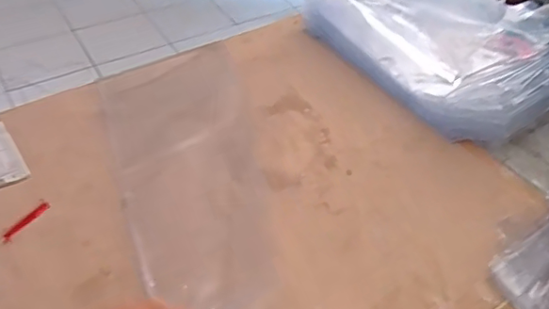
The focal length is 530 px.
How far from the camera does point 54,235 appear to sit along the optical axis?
0.497 m

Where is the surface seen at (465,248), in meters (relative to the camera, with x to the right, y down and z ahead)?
(0.163, 0.081, 0.441)

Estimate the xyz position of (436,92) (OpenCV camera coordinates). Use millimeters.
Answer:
(171, -65, 538)

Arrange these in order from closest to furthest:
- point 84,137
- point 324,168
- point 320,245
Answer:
point 320,245, point 324,168, point 84,137

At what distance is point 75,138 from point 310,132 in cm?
23.4

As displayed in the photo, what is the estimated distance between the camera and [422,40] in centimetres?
77.5

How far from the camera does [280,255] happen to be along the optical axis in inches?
17.76

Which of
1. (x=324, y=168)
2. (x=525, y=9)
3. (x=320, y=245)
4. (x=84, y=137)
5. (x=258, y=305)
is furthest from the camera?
(x=525, y=9)

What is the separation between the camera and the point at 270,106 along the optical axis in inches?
23.23

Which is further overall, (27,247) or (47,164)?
(47,164)

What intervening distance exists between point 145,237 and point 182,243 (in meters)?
0.034

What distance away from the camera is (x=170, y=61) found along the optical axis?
26.12 inches

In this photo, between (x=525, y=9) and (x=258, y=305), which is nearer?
(x=258, y=305)

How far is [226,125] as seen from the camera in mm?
560

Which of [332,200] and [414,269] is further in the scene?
[332,200]

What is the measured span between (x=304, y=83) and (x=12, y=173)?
0.298 meters

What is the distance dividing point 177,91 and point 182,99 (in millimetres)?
15

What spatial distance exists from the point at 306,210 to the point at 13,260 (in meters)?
0.234

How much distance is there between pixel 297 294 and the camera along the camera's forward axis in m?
0.423

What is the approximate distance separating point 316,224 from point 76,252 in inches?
7.67

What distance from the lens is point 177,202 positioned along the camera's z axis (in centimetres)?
50.5

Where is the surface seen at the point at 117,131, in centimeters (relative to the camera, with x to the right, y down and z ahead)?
(-15.4, -2.6, 58.2)

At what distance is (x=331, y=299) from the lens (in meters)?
0.420
